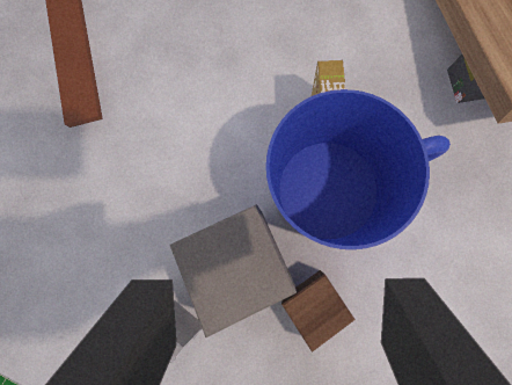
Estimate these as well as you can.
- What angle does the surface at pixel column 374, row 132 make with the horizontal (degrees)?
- 87°
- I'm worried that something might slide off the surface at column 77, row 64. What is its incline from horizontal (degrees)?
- 0°
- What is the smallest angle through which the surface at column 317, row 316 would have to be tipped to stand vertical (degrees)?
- 90°
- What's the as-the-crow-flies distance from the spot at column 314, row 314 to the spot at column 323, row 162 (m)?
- 0.108 m
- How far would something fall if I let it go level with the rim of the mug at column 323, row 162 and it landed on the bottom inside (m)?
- 0.082 m
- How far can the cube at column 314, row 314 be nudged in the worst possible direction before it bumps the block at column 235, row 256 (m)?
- 0.003 m
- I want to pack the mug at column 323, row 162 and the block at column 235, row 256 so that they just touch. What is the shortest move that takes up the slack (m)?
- 0.011 m
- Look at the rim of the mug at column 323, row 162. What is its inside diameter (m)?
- 0.082 m
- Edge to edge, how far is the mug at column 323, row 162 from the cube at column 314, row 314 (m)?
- 0.019 m
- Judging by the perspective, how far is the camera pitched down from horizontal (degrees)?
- 81°
